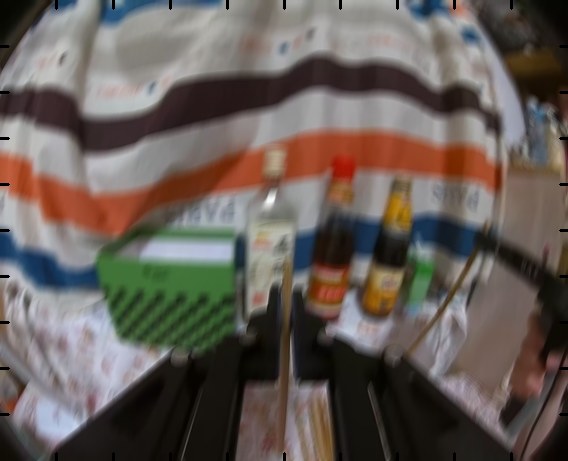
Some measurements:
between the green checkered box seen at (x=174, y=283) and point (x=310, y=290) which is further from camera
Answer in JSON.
{"estimate": "point (x=310, y=290)"}
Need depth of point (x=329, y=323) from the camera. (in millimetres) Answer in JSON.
{"estimate_mm": 334}
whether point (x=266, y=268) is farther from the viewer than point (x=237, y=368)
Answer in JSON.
{"estimate": true}
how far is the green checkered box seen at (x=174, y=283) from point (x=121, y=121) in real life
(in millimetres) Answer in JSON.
{"estimate_mm": 260}
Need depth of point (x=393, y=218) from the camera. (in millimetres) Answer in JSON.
{"estimate_mm": 309}
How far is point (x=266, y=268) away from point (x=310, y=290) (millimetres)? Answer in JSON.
{"estimate_mm": 95}
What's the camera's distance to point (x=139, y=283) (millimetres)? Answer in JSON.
{"estimate_mm": 205}
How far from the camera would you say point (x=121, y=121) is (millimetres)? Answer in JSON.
{"estimate_mm": 227}
